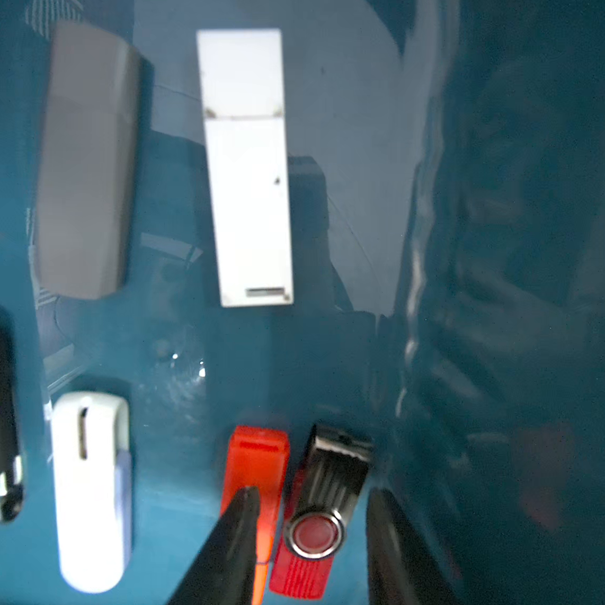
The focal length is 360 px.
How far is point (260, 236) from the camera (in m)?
0.09
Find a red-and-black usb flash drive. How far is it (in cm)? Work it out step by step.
Position in the image: (309, 545)
Endpoints: (289, 596), (345, 432)
Span in the image = √((345 - 289)² + (596 - 432)²) = 173 px
Actual span ≈ 4.6 cm
Distance from the camera = focal length × actual span / span in the image = 360 × 4.6 / 173 = 9.6 cm
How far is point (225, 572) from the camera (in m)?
0.07
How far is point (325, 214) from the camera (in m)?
0.09
